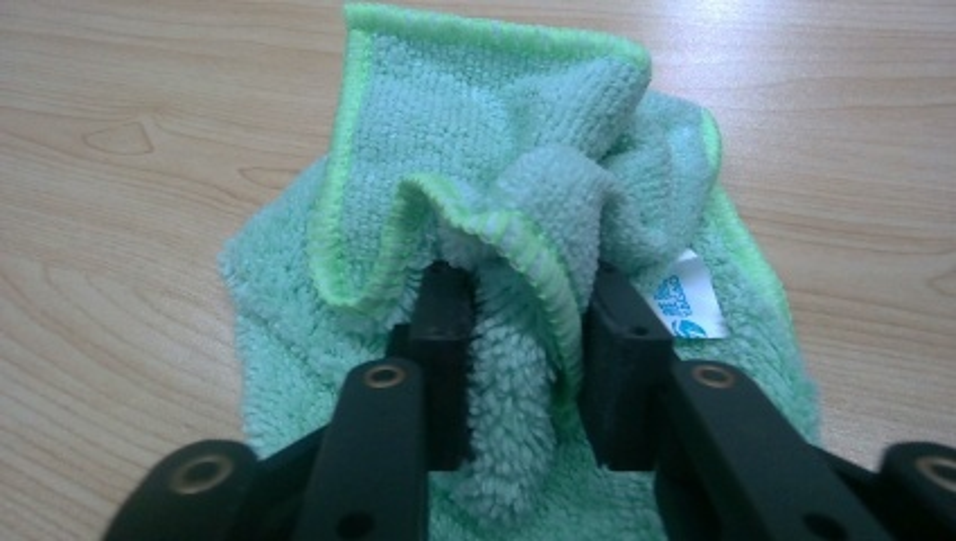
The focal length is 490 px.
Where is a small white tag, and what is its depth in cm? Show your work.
Location: (682, 300)
Opposite edges: (669, 273), (715, 337)
Apparent span = √((715 - 669)² + (337 - 273)²) = 79 px
Actual span ≈ 1.5 cm
Depth = focal length × actual span / apparent span = 490 × 1.5 / 79 = 9.3 cm
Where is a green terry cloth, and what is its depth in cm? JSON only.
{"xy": [521, 170], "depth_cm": 7.9}
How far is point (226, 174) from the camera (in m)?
0.160
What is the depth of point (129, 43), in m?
0.206
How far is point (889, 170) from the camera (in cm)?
13.9
